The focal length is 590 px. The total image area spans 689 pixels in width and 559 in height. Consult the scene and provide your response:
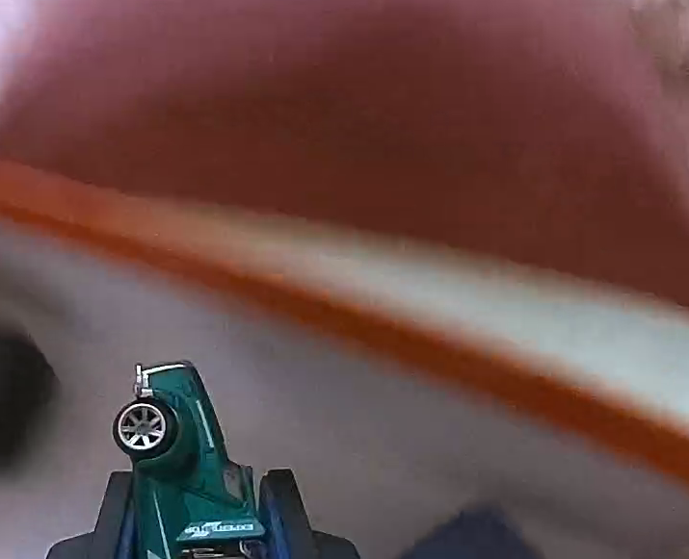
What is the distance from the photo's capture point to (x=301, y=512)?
10.1cm

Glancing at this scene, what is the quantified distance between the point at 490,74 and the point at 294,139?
0.069 m

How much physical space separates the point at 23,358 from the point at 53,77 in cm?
12.4

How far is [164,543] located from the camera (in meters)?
0.097

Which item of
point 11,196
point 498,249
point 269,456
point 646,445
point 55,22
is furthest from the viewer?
point 55,22

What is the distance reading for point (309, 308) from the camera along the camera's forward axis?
0.114 meters

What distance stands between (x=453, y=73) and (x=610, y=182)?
0.062 metres

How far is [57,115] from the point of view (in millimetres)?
195

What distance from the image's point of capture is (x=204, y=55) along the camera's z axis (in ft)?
0.623

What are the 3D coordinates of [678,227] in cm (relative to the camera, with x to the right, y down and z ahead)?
(12.1, -2.1, 18.7)

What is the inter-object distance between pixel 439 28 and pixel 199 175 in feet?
0.312

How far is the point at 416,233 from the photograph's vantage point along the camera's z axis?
0.585 ft

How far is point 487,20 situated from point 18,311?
18.3cm

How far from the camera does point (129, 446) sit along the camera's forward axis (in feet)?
0.328

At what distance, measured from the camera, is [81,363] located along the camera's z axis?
157mm

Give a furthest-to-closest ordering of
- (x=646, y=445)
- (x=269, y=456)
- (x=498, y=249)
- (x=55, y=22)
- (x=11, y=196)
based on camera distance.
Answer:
(x=55, y=22), (x=498, y=249), (x=269, y=456), (x=11, y=196), (x=646, y=445)

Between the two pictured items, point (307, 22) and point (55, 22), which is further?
point (55, 22)

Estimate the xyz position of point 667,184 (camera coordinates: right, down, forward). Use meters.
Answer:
(0.116, -0.035, 0.187)

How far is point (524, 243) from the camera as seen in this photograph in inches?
7.08

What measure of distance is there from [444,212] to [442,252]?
1.2cm

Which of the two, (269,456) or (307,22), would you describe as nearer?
(269,456)

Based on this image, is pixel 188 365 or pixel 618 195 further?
pixel 618 195

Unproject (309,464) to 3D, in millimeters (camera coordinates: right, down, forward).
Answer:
(-8, 47, 148)
